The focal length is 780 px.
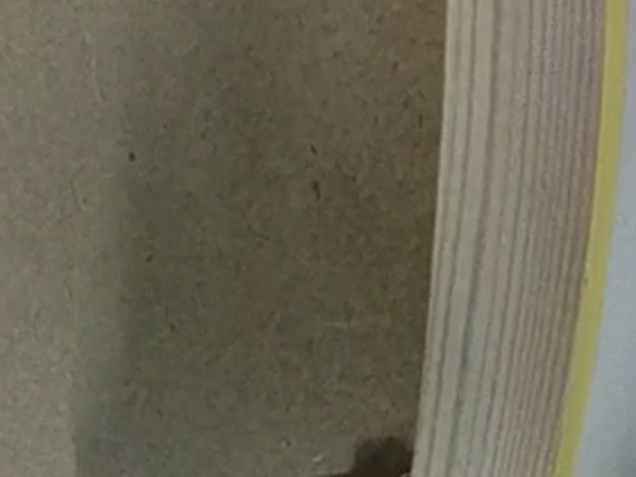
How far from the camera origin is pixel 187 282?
0.360 feet

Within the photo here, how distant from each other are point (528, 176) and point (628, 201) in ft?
0.039

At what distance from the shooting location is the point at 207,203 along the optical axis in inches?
4.19

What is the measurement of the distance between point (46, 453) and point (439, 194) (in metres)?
0.084

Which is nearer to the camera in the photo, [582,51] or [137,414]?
[582,51]

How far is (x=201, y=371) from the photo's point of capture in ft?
0.363

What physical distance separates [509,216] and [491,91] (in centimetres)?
1.4

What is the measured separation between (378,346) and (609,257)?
31 mm

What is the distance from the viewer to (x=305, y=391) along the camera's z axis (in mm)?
103

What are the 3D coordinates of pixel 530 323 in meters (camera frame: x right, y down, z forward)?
(0.024, 0.010, 0.087)

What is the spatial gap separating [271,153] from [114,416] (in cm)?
5.1

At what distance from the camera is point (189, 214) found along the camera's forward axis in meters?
0.108

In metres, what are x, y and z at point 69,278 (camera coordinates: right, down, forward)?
(-0.040, 0.006, 0.120)

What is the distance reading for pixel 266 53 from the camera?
0.099m

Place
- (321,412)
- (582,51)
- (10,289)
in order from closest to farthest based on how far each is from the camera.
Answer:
(582,51), (321,412), (10,289)

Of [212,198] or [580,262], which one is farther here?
[212,198]

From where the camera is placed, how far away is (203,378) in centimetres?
11.0

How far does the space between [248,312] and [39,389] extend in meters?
0.047

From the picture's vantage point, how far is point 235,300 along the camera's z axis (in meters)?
0.106

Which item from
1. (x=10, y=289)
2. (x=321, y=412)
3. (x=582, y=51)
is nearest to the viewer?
(x=582, y=51)

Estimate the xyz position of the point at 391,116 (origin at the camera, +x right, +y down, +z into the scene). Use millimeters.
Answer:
(9, -15, 93)

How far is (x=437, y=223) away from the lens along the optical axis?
0.300 ft

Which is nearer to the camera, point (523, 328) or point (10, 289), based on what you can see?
point (523, 328)
